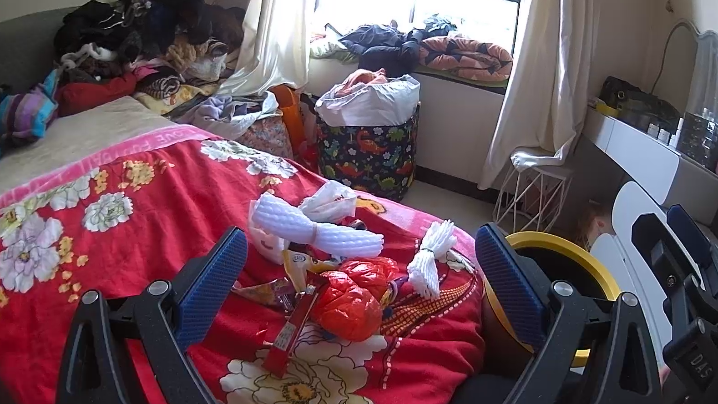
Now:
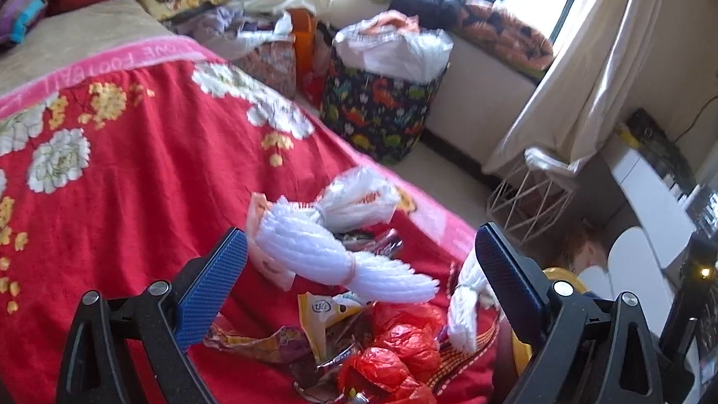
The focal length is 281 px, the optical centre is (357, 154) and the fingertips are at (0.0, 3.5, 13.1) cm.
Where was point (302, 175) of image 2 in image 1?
[289, 198]
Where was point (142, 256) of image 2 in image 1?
[181, 253]
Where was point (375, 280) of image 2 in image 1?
[331, 235]
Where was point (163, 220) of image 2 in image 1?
[194, 231]
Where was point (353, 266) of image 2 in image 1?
[314, 227]
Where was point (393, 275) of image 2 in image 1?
[344, 230]
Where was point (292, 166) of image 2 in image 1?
[281, 194]
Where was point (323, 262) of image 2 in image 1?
[292, 222]
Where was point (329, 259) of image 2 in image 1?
[296, 221]
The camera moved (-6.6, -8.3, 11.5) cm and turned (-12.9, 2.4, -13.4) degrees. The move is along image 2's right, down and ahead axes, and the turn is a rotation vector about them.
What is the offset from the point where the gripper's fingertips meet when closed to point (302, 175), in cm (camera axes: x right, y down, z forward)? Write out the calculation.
In image 1: (289, 198)
Lens distortion: small
Corrected for the turn = (289, 198) rotated by (12.9, -2.4, 13.4) degrees = (276, 117)
Disparity in y = 117 - 175 = -58 px
Pixels from centre = 117 - 154 = -37 px
Depth = (focal length × move down - pixels from centre × move ahead) / disparity = (281 × (-8.3) - (-37) × 11.5) / (-58) = (-2332.3 - (-425.5)) / (-58) = -1906.8 / (-58) = 32.9 cm
Right of the camera = (x - centre x) × depth / focal length = (302 - 357) × 32.9 / 281 = -6.4 cm
Down from the camera = (y - centre y) × depth / focal length = (175 - 154) × 32.9 / 281 = 2.5 cm
From the fingertips = (right, down, depth) - fingertips = (-6.4, 2.5, 32.9) - (0.0, 3.5, 13.1) = (-6.4, -1.0, 19.8) cm
Between the fingers? no
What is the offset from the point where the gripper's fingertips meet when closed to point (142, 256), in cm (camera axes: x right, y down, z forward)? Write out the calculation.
In image 1: (181, 253)
Lens distortion: too large to triangulate
Depth ≈ 17.4 cm
Right of the camera ≈ -18.2 cm
Down from the camera ≈ 8.6 cm
From the fingertips = (right, down, depth) - fingertips = (-18.2, 8.6, 17.4) - (0.0, 3.5, 13.1) = (-18.2, 5.1, 4.3) cm
Between the fingers? no
